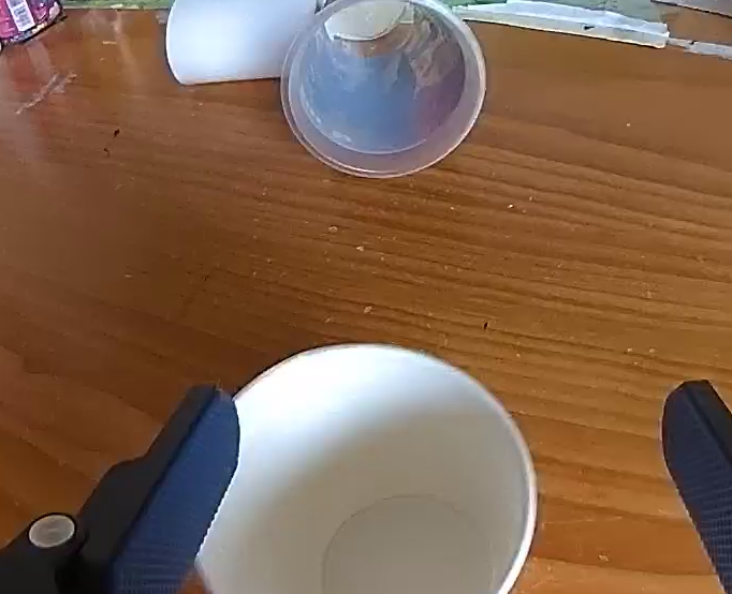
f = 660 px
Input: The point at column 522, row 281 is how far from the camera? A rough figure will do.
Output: Depth: 0.26 meters.
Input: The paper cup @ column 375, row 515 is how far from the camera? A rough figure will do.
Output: Depth: 0.18 meters.
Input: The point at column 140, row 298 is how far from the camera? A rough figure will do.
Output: Depth: 0.29 meters.
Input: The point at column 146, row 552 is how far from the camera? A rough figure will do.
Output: Depth: 0.08 meters.
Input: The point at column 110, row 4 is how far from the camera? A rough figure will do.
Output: Depth: 0.51 meters.
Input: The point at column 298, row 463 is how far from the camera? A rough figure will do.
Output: Depth: 0.16 meters.
